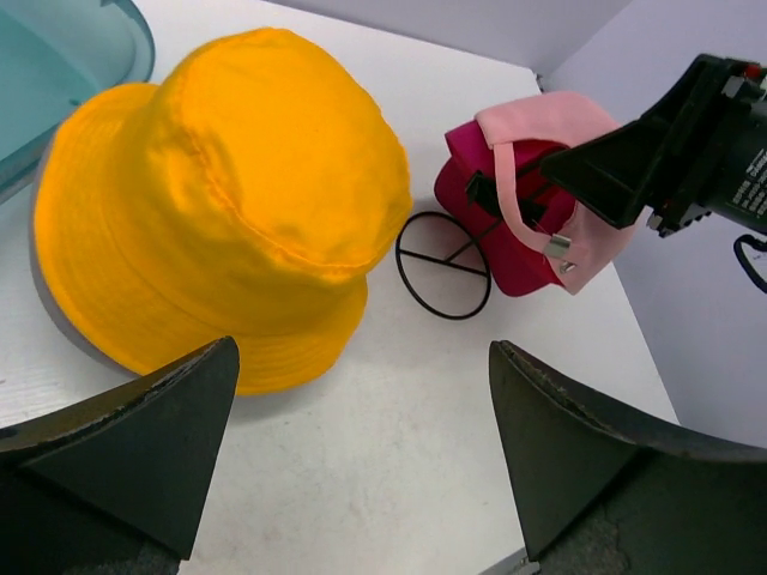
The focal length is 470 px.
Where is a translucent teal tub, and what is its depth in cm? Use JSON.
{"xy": [60, 72], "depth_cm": 42.4}
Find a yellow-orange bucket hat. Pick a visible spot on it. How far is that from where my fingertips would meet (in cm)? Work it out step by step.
Where the fingertips would meet: at (365, 347), depth ≈ 14.9 cm
Yellow-orange bucket hat: at (229, 204), depth ≈ 21.4 cm
Forward = object depth - fingertip depth = 21.4 - 14.9 = 6.5 cm
Right of the fingertips ≈ -6.4 cm
Down from the fingertips ≈ -5.8 cm
Distance = sqrt(forward^2 + right^2 + down^2) = sqrt(6.5^2 + (-6.4)^2 + (-5.8)^2) = 10.8 cm
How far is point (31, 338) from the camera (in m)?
0.345
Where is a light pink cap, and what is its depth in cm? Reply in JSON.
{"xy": [545, 133], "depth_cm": 37.8}
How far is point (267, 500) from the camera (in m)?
0.389
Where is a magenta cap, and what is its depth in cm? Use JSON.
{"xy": [503, 256], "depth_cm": 54.2}
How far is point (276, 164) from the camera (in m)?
0.224
